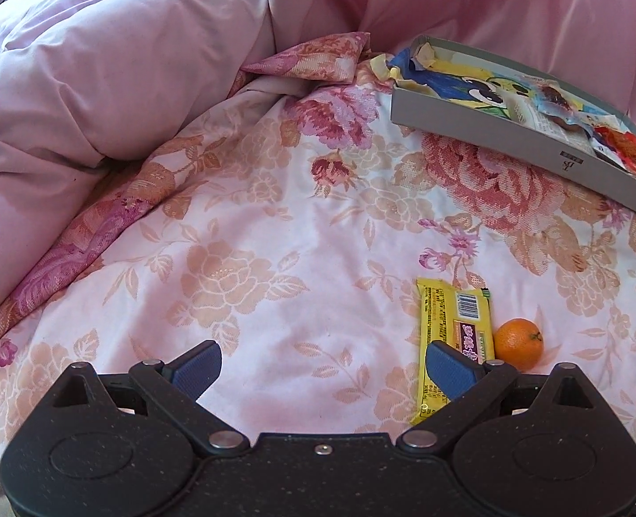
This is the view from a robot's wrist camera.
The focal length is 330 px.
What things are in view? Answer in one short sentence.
There is a yellow snack packet, a small orange, an open grey box of packaged items, pink bedding and a black gripper.
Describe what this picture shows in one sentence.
A black gripper with two jaws is held over a floral bedspread, with snacks lying on it and an open box near a bunched pink cover.
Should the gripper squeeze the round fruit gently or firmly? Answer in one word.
Gently
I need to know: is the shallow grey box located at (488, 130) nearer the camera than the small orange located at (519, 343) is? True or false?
false
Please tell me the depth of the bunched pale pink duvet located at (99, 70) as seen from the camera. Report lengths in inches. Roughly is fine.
8
